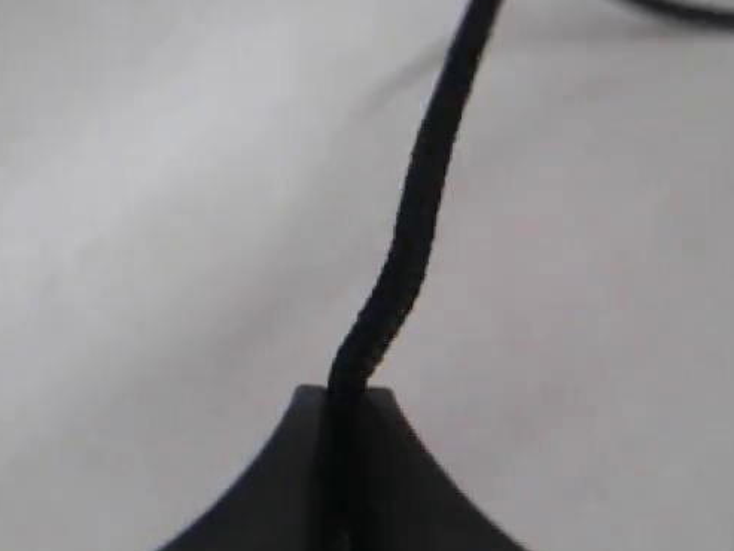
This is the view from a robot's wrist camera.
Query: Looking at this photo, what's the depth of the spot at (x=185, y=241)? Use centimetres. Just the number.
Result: 24.0
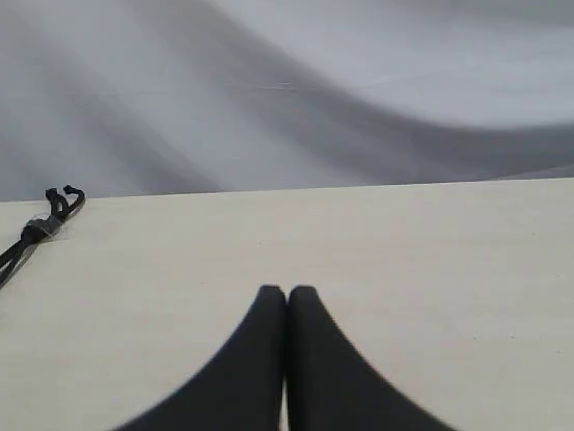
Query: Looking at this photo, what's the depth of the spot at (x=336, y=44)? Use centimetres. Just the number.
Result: 90.4
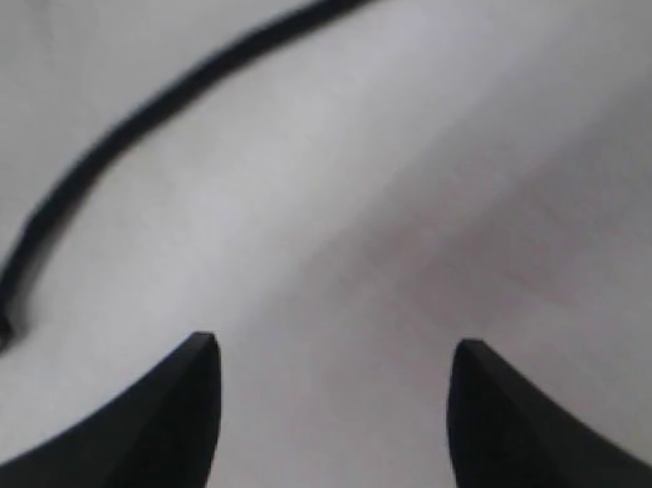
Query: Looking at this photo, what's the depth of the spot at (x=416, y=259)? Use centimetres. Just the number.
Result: 17.0
